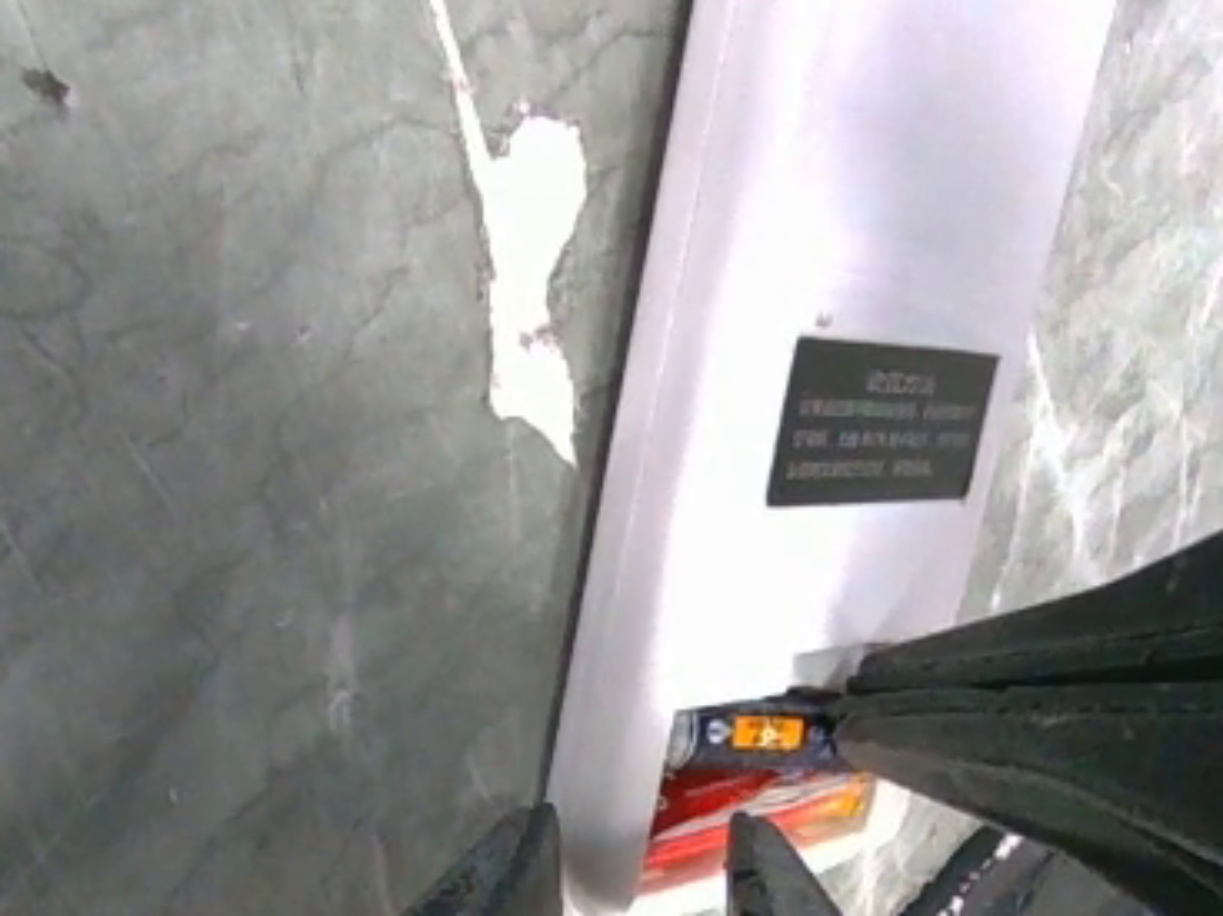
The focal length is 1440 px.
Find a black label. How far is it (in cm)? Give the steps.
Position in the image: (884, 411)
Edge pixels: (875, 499), (888, 347)
Size in the image = √((888 − 875)² + (499 − 347)²) = 153 px
Real size ≈ 1.6 cm
Distance from the camera = focal length × real size / size in the image = 1440 × 1.6 / 153 = 15.1 cm
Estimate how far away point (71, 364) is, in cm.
10.8
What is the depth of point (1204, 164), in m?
0.227
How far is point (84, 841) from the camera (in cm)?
12.0
